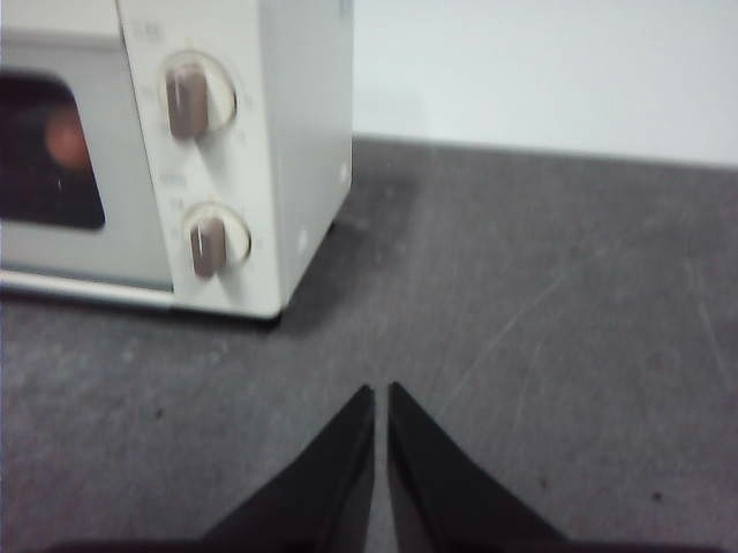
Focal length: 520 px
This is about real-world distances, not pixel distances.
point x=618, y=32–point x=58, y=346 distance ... 660 millimeters
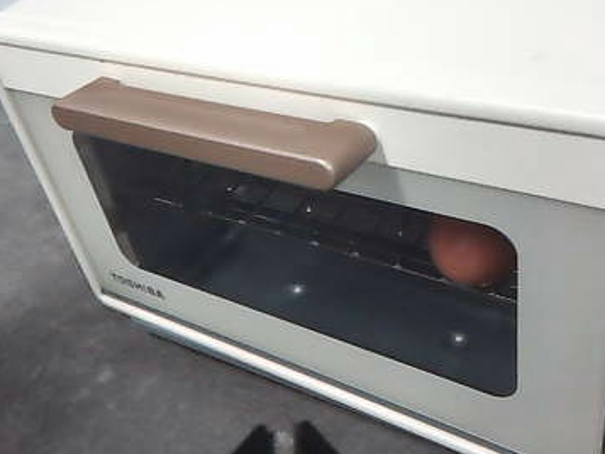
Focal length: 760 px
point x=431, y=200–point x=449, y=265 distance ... 45 millimeters
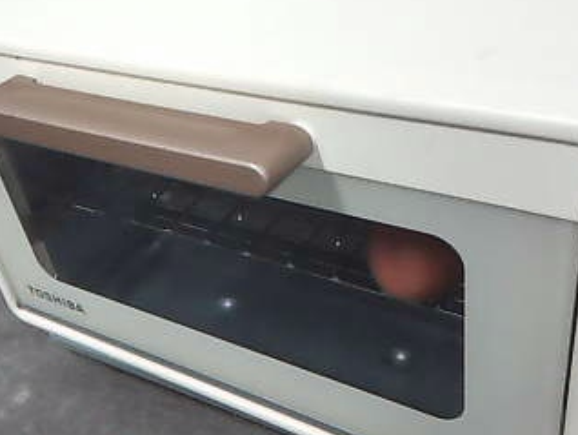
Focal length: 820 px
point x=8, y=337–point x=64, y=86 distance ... 231 millimeters
